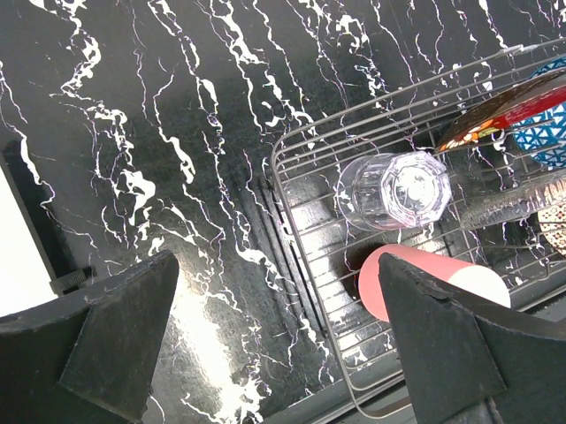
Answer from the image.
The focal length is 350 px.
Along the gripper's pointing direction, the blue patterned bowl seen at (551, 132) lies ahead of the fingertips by 261 mm.
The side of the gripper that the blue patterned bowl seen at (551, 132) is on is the right.
